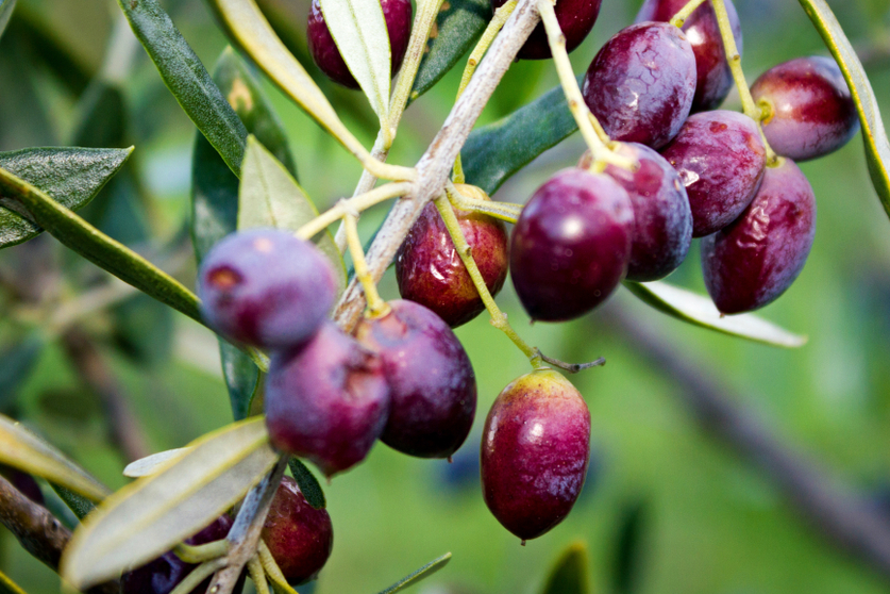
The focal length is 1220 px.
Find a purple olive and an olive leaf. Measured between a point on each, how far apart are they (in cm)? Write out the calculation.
Purple olive: at (535, 452), depth ≈ 16.2 cm
Olive leaf: at (170, 51), depth ≈ 16.6 cm
Gap across the image ≈ 7.3 cm
Depth gap = 16.6 − 16.2 = 0.4 cm
Total distance = √(gap across the image² + depth gap²) = √(7.3² + 0.4²) = 7.3 cm
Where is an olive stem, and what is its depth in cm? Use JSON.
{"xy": [576, 93], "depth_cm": 14.3}
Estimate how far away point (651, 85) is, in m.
0.16
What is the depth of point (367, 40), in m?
0.17
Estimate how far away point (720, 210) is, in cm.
16.9
